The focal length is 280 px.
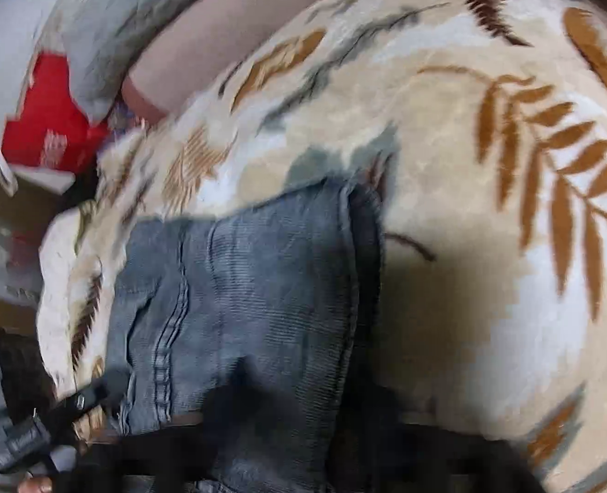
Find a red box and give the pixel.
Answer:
[47, 126]

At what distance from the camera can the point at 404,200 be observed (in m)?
0.132

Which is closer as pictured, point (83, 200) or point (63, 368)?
point (63, 368)

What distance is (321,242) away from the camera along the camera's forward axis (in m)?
0.106

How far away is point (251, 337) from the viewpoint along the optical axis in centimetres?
10.7

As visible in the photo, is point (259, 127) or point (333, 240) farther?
point (259, 127)

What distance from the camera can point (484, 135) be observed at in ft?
0.357

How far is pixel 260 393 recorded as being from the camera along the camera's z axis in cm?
9.9

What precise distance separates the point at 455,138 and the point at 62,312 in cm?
75.7

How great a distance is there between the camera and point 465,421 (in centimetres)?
7.9

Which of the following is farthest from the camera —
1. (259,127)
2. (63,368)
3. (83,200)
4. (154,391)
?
(83,200)

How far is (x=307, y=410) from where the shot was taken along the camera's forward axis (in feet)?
0.298

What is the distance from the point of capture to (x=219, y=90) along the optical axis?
14.88 inches

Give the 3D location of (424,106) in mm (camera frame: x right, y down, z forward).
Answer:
(63, -77, 128)

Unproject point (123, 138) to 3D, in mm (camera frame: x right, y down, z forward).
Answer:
(-462, -303, 599)

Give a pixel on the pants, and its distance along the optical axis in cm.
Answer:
[255, 287], 11.2 cm

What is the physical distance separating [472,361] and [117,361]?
0.219m

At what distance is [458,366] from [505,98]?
0.131 metres

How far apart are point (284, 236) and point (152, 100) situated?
2.121 feet
